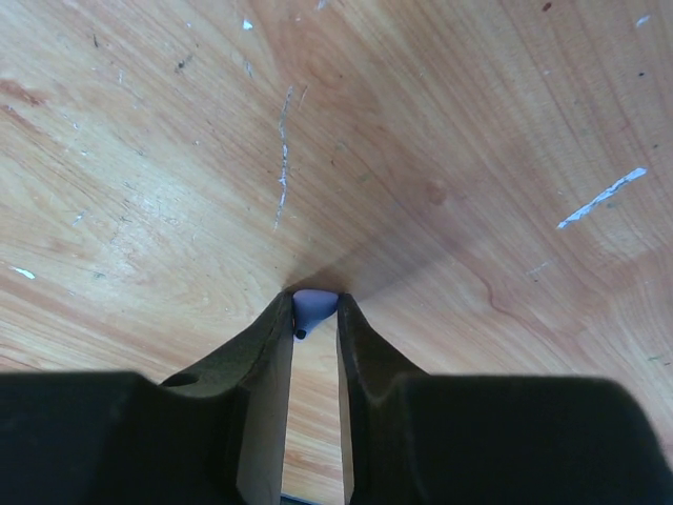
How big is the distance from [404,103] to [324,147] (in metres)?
0.023

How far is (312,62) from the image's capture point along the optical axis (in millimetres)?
90

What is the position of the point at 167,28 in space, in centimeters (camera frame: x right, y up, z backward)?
(-3.5, 4.7, -8.6)

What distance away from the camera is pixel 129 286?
0.147m

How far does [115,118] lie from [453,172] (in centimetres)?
8.8

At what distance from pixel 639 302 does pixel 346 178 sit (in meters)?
0.123

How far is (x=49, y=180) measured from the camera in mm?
114

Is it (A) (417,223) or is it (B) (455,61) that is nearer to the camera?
(B) (455,61)

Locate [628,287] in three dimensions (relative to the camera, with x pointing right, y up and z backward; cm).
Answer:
(10.5, -1.4, -14.4)

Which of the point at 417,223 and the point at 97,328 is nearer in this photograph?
the point at 417,223

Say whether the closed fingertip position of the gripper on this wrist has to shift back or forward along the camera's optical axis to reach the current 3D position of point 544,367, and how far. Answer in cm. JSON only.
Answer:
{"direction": "forward", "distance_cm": 3.6}

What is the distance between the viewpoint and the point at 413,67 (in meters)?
0.091

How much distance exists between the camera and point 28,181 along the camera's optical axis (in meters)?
0.114

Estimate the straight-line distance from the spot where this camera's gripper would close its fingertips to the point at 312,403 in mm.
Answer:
88

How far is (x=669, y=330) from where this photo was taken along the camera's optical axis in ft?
0.534

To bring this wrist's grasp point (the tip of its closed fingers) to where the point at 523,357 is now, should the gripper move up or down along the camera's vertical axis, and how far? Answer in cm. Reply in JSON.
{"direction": "down", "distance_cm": 2.8}

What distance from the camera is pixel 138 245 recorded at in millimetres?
132

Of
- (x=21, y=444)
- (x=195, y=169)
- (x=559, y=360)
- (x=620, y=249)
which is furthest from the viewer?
(x=559, y=360)

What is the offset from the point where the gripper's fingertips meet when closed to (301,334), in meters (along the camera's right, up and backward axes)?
(-0.006, -0.012, -0.005)

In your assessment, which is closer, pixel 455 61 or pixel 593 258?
pixel 455 61

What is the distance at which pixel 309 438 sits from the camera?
247 millimetres

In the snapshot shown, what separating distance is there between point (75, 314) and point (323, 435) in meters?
0.153

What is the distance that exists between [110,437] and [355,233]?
3.95 inches

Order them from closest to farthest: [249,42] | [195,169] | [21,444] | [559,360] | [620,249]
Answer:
[21,444]
[249,42]
[195,169]
[620,249]
[559,360]

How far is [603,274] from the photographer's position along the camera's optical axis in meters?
0.139

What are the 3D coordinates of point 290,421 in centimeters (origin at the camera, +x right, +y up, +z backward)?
(-2.4, -9.6, -22.9)

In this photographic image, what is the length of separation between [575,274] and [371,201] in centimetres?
7.8
